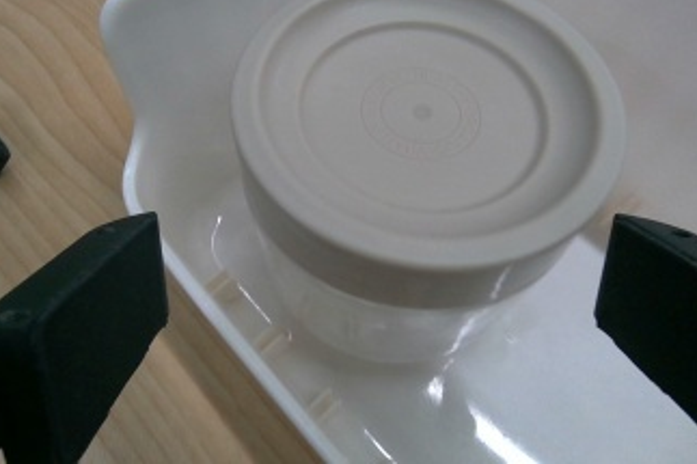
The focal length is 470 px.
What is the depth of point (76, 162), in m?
0.197
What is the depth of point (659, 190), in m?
0.156
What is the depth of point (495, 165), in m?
0.092
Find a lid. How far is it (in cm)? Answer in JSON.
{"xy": [428, 119], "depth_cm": 9.8}
